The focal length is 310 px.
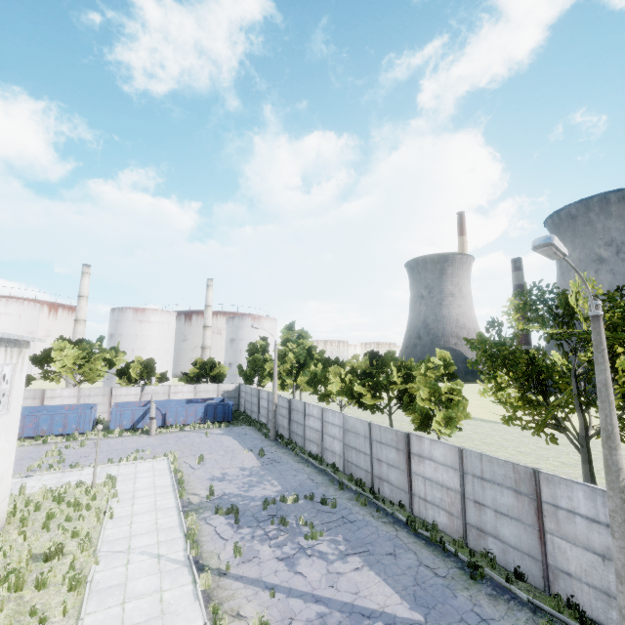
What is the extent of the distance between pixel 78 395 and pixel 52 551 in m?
28.7

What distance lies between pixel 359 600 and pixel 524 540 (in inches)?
234

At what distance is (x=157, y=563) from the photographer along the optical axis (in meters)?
11.2

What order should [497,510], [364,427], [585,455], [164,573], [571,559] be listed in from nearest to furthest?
[571,559] < [164,573] < [497,510] < [585,455] < [364,427]

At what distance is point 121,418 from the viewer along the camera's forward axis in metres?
30.5

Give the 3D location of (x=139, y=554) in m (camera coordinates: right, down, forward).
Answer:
(-6.50, 9.07, 11.73)

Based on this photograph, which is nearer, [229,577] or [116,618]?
[116,618]

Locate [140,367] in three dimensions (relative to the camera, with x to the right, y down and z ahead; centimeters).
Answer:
(-2098, 671, 3803)

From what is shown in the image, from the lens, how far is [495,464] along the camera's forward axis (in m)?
11.7

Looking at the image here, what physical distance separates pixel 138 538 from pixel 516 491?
48.1 feet

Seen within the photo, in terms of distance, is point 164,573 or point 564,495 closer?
point 564,495

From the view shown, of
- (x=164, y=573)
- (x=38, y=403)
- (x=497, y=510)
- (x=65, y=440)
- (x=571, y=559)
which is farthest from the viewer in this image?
(x=38, y=403)

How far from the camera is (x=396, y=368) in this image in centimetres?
2423

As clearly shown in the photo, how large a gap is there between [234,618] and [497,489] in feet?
31.7

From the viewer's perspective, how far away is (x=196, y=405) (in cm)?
3375

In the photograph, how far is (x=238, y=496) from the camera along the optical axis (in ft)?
54.6

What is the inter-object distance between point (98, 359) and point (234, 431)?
66.9 ft

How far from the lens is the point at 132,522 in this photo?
13.9 meters

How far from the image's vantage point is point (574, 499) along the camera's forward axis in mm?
9461

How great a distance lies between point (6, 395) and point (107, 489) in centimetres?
766

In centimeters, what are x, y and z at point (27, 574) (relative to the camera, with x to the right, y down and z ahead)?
(-963, 887, 1057)

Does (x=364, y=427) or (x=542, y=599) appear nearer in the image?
(x=542, y=599)

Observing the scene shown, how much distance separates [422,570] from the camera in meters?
11.0
